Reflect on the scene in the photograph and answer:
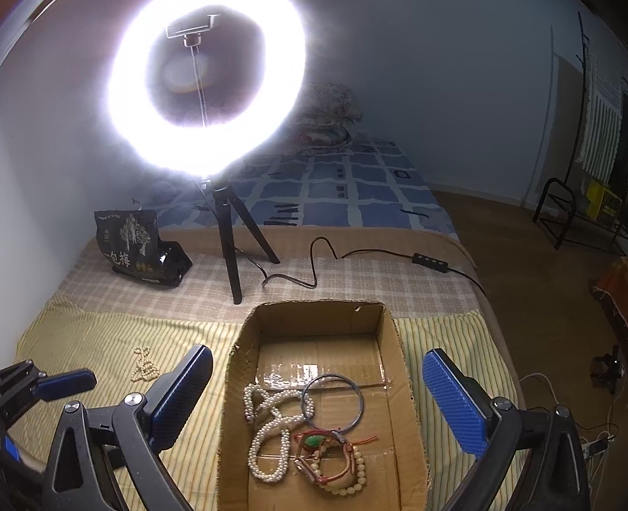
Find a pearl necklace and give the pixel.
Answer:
[272,431]

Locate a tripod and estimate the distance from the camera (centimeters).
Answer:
(231,242), 36.8 centimeters

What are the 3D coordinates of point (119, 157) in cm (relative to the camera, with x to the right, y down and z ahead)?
(-64.0, -33.8, 60.9)

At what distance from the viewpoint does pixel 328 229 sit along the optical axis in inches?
21.33

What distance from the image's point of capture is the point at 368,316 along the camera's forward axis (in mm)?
303

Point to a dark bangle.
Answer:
(333, 403)

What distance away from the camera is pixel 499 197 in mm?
1501

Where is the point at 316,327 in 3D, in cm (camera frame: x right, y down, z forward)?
(0.3, 9.2, 31.5)

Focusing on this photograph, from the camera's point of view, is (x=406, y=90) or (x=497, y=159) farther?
(x=497, y=159)

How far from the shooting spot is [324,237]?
51.6cm

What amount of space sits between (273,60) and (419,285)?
392 mm

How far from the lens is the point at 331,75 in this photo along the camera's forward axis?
3.877 feet

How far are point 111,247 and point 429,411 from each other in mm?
617

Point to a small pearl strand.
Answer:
(143, 363)

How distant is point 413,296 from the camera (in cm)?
38.1

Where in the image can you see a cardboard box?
(400, 357)

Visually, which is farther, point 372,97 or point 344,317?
point 372,97

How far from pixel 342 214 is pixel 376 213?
0.086 meters

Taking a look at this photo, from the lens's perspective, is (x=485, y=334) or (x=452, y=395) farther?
(x=485, y=334)

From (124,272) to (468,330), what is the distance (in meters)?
0.639

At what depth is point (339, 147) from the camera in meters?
1.019

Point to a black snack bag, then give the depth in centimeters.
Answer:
[140,250], 38.2 centimeters

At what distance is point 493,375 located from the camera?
0.813 feet
